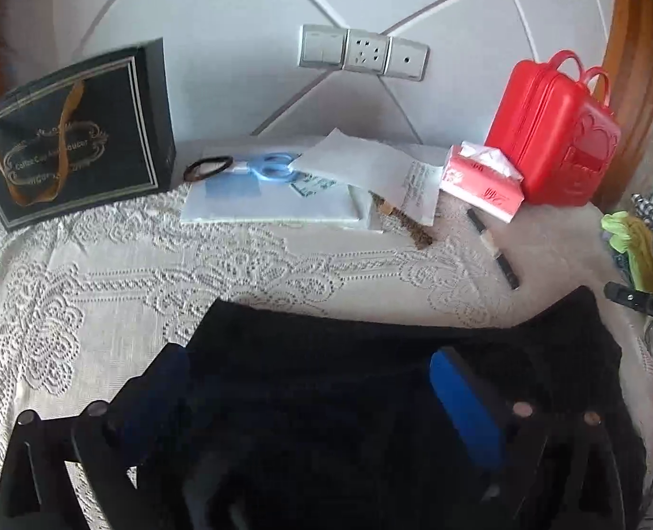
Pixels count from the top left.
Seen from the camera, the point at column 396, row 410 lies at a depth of 7.1 inches.
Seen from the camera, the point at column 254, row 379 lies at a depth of 7.1 inches.
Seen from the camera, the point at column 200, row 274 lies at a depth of 9.5 inches.
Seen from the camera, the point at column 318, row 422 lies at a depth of 6.6 inches.
